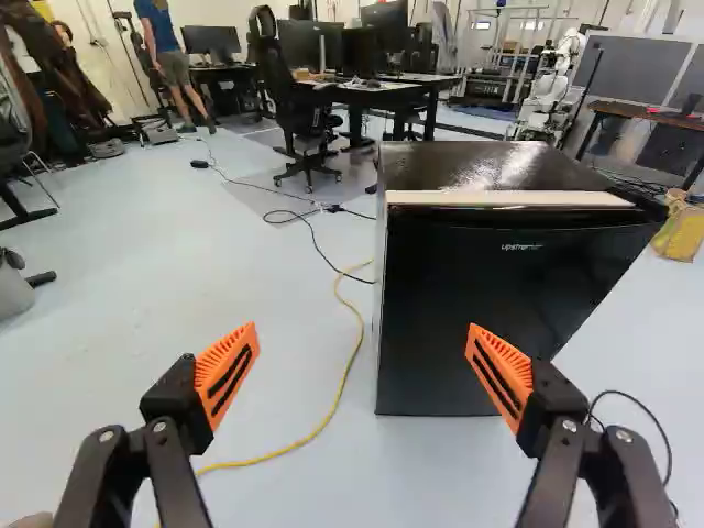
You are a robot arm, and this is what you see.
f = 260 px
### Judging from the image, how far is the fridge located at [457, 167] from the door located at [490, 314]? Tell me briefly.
About 32.3 cm apart.

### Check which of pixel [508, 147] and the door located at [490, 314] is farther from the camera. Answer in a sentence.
That's pixel [508, 147].

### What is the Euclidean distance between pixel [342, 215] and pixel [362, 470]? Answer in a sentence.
They're about 162.3 cm apart.

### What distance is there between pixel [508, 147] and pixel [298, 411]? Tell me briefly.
104.4 cm

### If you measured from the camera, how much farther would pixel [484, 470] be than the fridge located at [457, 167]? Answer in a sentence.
The gap is 23.9 cm.

